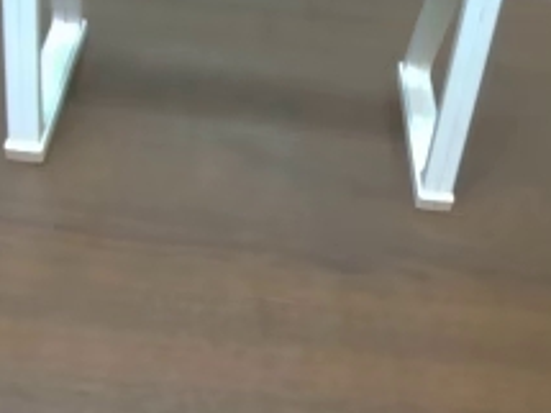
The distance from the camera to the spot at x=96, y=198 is 55.4 centimetres.
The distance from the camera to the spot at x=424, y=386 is 47.7 centimetres.
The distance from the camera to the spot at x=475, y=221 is 58.6 centimetres.
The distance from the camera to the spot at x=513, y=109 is 69.7 centimetres.
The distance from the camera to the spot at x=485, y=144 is 65.3 centimetres.
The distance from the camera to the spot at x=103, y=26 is 70.4 centimetres.
